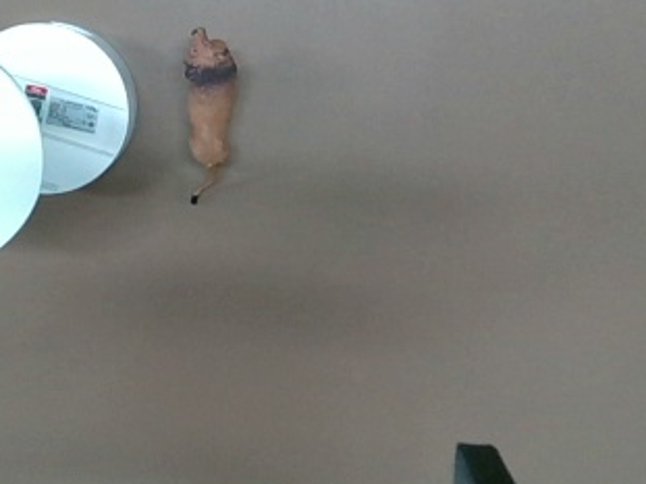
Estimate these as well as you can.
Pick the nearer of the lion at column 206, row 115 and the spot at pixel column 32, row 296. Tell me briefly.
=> Should be the lion at column 206, row 115.
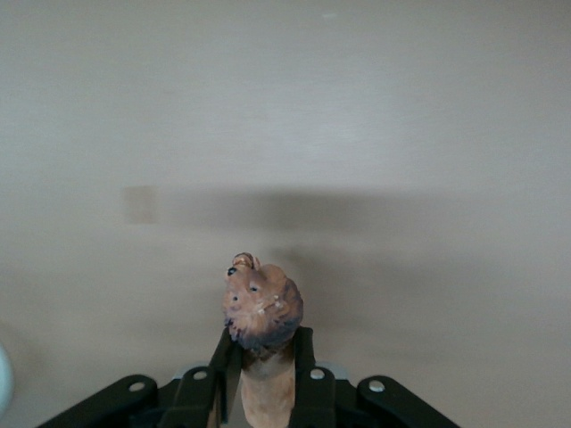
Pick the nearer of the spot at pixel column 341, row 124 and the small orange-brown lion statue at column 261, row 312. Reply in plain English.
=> Should be the small orange-brown lion statue at column 261, row 312.
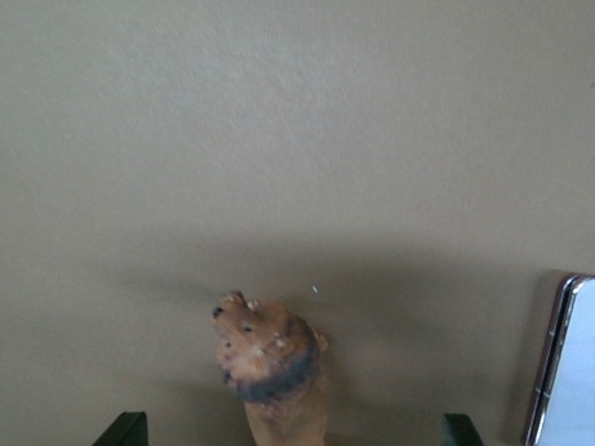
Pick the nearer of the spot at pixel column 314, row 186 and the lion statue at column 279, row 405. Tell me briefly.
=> Should be the lion statue at column 279, row 405.
